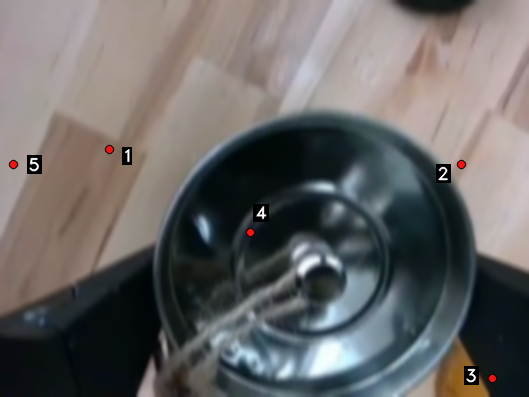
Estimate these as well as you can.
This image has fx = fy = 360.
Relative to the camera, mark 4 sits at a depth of 88 millimetres.
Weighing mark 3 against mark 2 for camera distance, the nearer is mark 3.
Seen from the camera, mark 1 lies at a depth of 164 millimetres.
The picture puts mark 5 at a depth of 162 millimetres.
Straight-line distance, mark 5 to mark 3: 194 millimetres.
